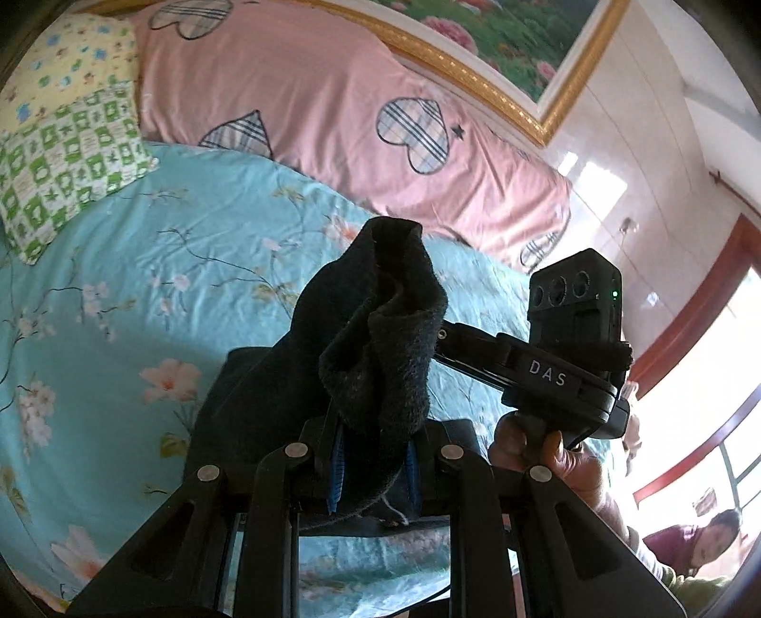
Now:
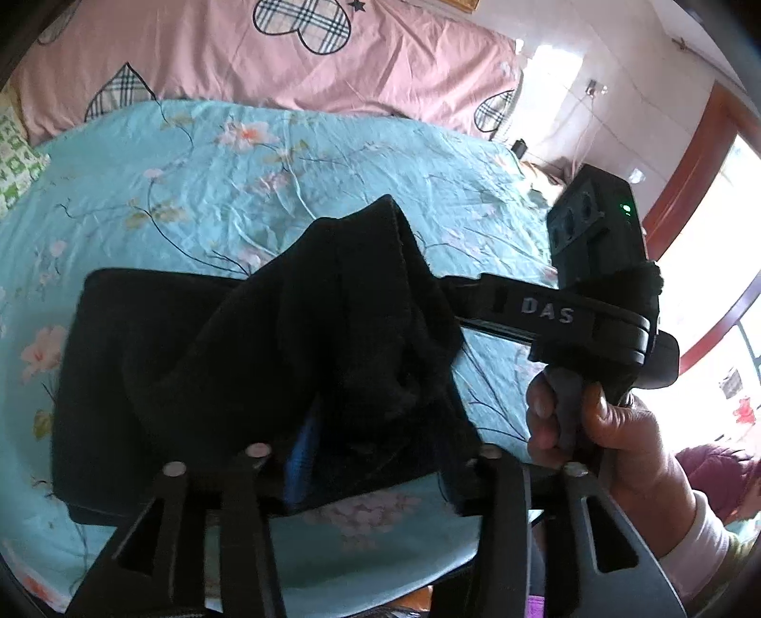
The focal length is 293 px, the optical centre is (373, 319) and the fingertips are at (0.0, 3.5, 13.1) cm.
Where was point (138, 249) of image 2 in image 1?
[269, 323]
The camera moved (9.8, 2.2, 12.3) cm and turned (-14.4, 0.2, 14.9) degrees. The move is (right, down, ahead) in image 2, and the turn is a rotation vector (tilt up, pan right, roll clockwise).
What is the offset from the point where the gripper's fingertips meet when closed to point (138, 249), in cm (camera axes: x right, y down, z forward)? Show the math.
Match in image 1: (269, 323)
Lens distortion: too large to triangulate
Depth by eye ≈ 21.3 cm
Right of the camera ≈ -23.2 cm
Down from the camera ≈ -6.9 cm
Offset = (right, down, depth) − fingertips = (-23.2, -6.9, 21.3) − (0.0, 3.5, 13.1) = (-23.2, -10.4, 8.2) cm
Is that point where the fingertips would close? no
